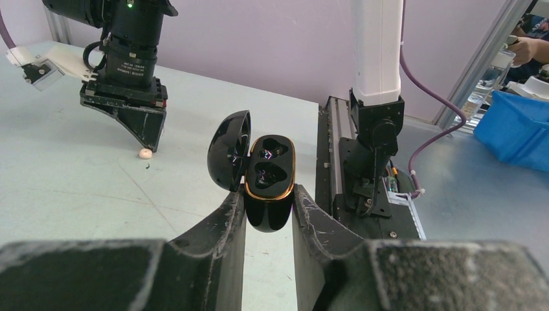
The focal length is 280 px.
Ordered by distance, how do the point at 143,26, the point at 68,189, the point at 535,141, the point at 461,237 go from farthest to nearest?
the point at 535,141, the point at 461,237, the point at 68,189, the point at 143,26

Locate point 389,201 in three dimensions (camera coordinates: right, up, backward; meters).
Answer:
(0.180, -0.072, -0.442)

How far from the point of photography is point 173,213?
349 mm

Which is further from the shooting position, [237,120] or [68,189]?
[68,189]

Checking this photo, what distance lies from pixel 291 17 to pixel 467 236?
22.06 inches

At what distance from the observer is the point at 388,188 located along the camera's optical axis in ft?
1.542

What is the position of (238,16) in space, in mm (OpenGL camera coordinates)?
(-90, 331, -658)

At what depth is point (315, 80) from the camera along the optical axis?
72.2 centimetres

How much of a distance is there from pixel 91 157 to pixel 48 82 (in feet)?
0.373

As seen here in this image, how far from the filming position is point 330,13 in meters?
0.631

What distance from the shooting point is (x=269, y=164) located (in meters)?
0.132

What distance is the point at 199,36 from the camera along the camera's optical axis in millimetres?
694

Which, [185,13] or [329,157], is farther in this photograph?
[185,13]

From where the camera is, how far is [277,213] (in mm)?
122

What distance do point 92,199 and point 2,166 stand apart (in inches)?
5.14

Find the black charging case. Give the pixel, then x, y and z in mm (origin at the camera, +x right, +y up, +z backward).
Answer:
[265,178], at (-5, -10, -129)

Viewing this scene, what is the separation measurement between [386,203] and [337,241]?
0.385m

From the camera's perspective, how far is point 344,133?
599 millimetres
